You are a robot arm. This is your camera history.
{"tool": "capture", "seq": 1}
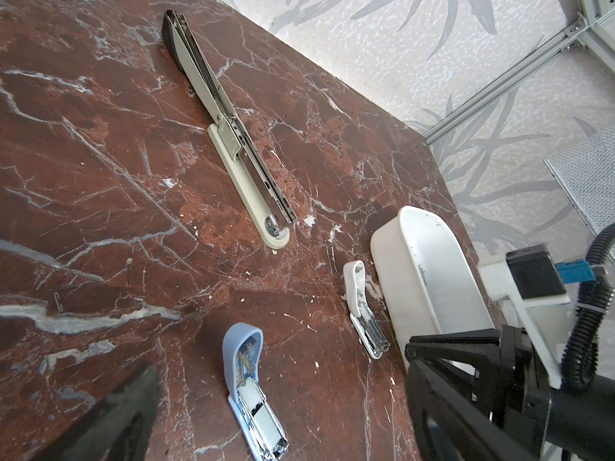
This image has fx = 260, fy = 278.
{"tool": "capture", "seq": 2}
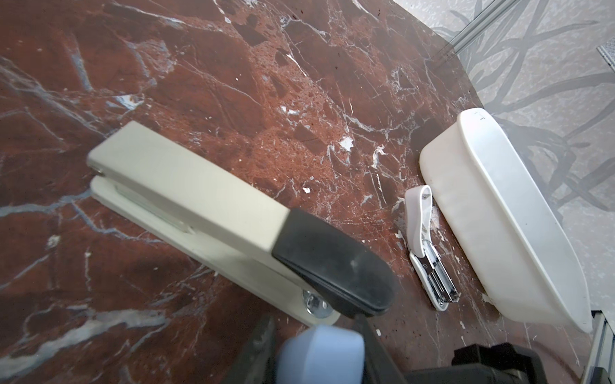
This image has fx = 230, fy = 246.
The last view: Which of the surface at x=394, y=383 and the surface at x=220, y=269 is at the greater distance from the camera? the surface at x=220, y=269
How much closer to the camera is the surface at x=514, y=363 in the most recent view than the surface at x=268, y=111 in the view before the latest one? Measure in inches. 10.2in
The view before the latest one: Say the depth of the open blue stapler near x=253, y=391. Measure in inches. 7.7in
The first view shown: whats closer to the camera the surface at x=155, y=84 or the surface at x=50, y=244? the surface at x=50, y=244
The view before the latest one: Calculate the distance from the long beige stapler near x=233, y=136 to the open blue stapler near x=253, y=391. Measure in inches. 9.0in
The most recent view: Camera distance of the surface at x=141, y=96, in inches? 5.7in
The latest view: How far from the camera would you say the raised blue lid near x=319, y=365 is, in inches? 2.7in
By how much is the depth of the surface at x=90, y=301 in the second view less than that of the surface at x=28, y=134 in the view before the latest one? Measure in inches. 2.8in
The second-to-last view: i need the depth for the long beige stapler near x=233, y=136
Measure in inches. 10.8in
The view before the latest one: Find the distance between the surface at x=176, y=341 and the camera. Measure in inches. 7.4in
